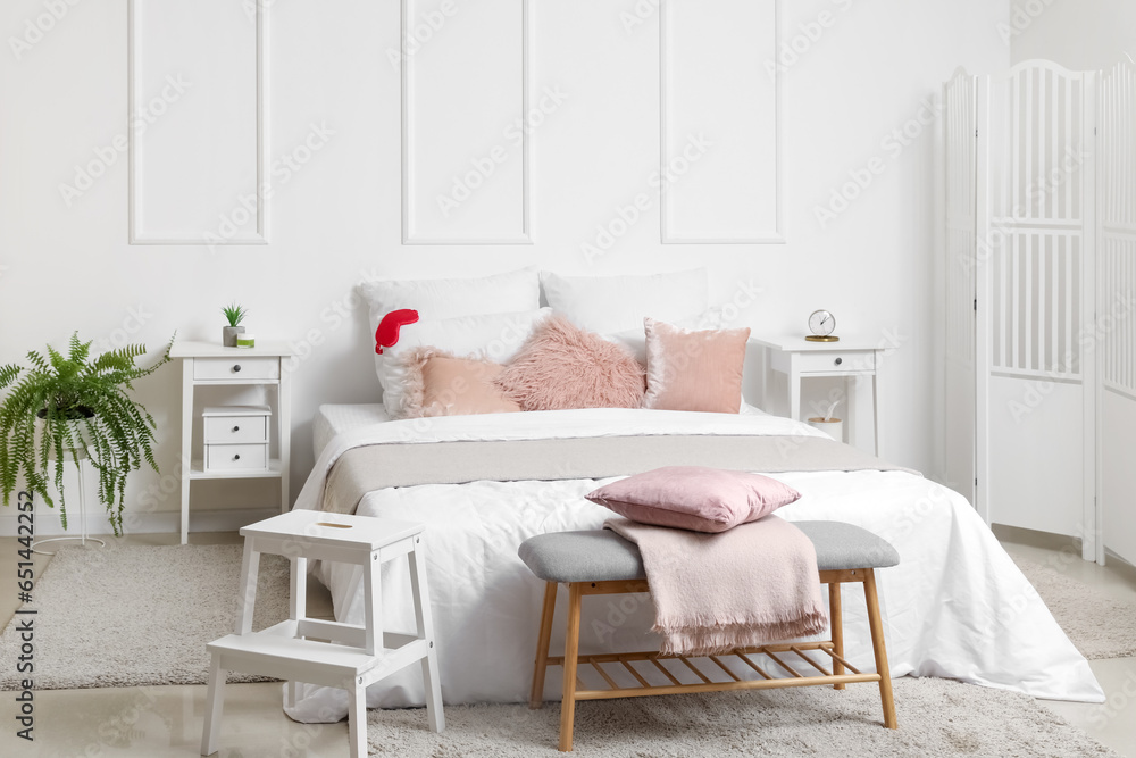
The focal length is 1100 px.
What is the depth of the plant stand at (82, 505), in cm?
409.8
